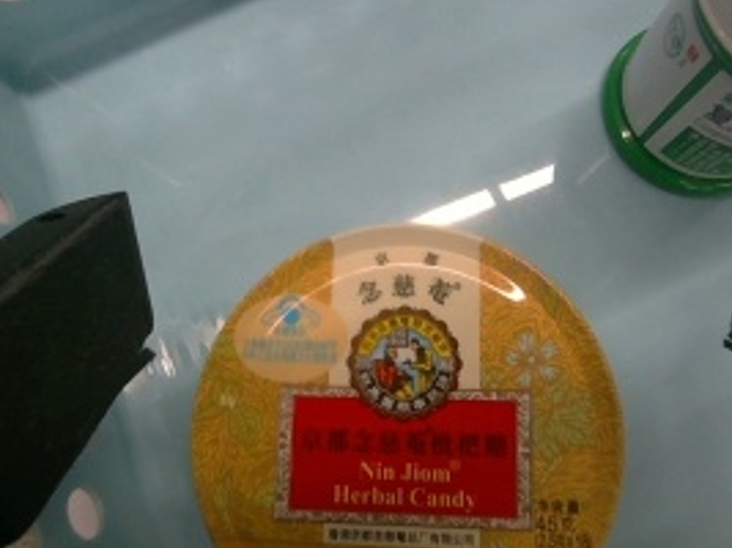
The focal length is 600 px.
Operator: I need to know which of pixel (431, 100) and pixel (215, 423) is farther from the camera. Use a full sentence.
Robot: In terms of distance to the camera, between pixel (431, 100) and pixel (215, 423) the larger belongs to pixel (431, 100).
Operator: What depth does the camera see the round yellow herbal candy tin at pixel (409, 417) at? Use a full sentence.
Robot: The round yellow herbal candy tin at pixel (409, 417) has a depth from the camera of 96 mm.
Operator: What is the range offset of pixel (179, 393) behind pixel (355, 330)? Use a full sentence.
Robot: The difference in camera distance, pixel (179, 393) minus pixel (355, 330), is 26 mm.
Operator: Work out how far pixel (264, 486) is from the camera's viewpoint. Use a full sentence.
Robot: Judging by eye, pixel (264, 486) is 96 mm from the camera.
Operator: I'd like the distance from the camera to pixel (20, 500). Use a full sentence.
Robot: The distance from the camera to pixel (20, 500) comes out to 64 mm.
Operator: From this vantage point, how far off is pixel (15, 489)? Tell me briefly.
Robot: In camera coordinates, pixel (15, 489) has a depth of 63 mm.
Operator: If you stretched a string from pixel (20, 500) straight to the round yellow herbal candy tin at pixel (409, 417), how long would it be? Use a full sentence.
Robot: Pixel (20, 500) and the round yellow herbal candy tin at pixel (409, 417) are 53 mm apart.
